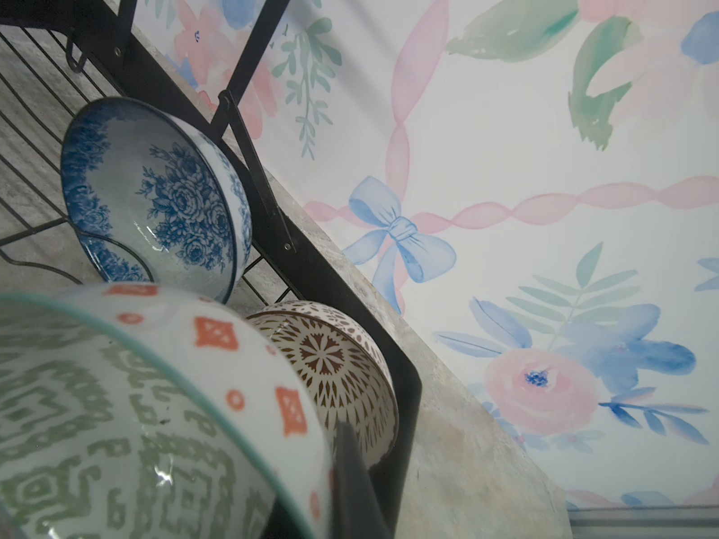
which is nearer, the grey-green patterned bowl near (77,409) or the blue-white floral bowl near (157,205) The grey-green patterned bowl
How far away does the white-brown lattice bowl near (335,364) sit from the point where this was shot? 21.5 cm
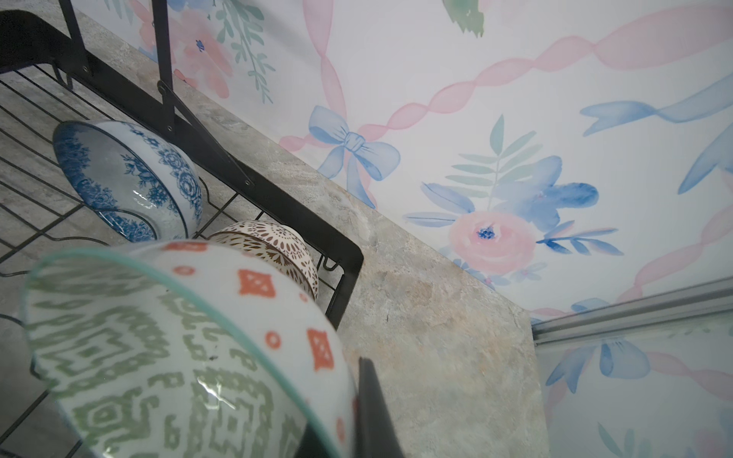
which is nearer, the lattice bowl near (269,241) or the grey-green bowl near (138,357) The grey-green bowl
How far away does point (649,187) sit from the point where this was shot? 30.0 cm
